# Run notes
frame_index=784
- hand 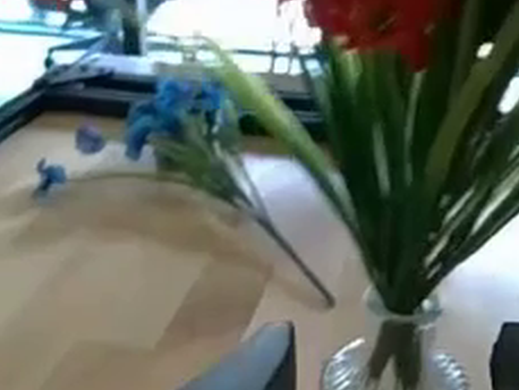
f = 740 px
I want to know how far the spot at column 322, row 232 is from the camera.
54.0 centimetres

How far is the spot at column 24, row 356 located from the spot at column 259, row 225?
19.7 centimetres

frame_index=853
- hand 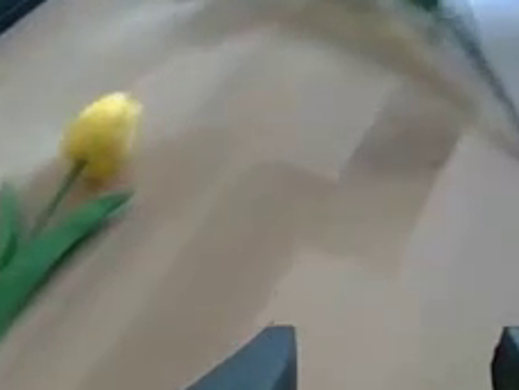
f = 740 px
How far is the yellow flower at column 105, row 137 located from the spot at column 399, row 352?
17.6 centimetres

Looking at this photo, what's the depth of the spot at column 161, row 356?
31.0 centimetres

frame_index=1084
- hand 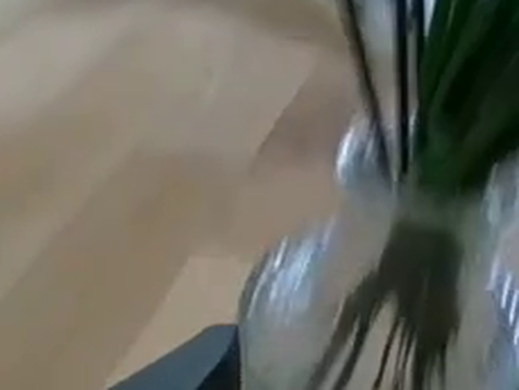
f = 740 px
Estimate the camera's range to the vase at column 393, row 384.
12.0 centimetres

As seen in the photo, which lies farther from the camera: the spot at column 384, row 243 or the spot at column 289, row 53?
The spot at column 289, row 53

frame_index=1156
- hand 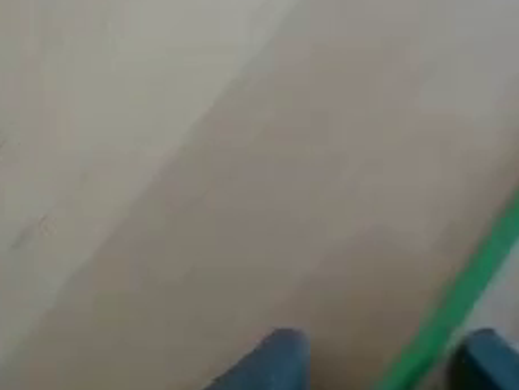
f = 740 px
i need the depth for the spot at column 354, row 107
10.0 centimetres

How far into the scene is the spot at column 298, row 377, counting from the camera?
8.7 centimetres

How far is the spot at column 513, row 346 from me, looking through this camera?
9.3 centimetres

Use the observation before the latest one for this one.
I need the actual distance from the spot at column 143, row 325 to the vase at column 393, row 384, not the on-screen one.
13.4 centimetres

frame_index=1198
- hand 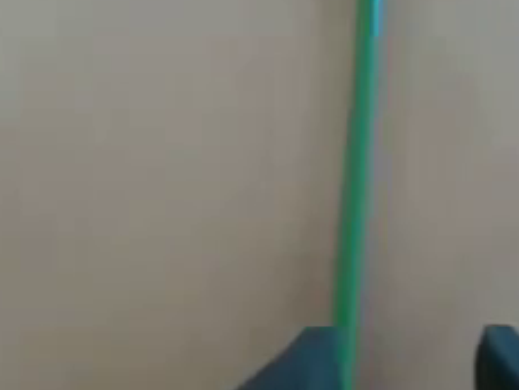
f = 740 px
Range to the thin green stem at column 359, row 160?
13.6 centimetres

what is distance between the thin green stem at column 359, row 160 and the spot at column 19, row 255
6.5 centimetres

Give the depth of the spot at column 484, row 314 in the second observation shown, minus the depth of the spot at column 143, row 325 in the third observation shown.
8.5 centimetres

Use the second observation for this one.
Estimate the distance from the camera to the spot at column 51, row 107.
42.4 centimetres

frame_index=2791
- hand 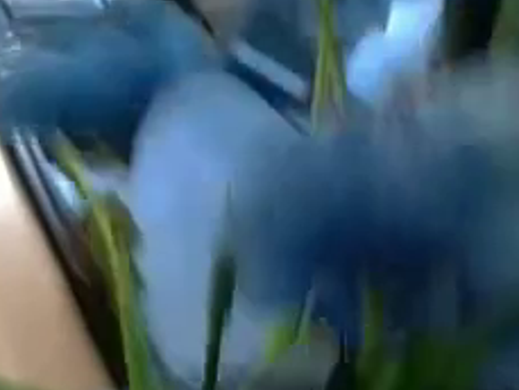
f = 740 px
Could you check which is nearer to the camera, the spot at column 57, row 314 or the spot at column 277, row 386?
The spot at column 277, row 386

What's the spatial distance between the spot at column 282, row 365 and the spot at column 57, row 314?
41.7 centimetres

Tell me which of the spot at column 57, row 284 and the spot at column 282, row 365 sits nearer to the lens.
The spot at column 282, row 365

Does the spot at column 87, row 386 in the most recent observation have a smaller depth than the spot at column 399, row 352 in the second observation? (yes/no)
No

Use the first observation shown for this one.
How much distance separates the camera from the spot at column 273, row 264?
50.4 centimetres

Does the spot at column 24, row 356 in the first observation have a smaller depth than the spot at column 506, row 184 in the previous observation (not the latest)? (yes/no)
No

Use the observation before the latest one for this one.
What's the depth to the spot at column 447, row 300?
13.2 centimetres

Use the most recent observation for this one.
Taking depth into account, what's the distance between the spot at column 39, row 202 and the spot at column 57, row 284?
9.7 centimetres

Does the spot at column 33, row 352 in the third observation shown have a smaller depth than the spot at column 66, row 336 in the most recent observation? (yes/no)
Yes

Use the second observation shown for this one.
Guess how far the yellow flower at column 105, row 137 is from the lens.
36.9 centimetres

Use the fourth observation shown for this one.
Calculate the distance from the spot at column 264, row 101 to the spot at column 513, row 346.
4.7 centimetres

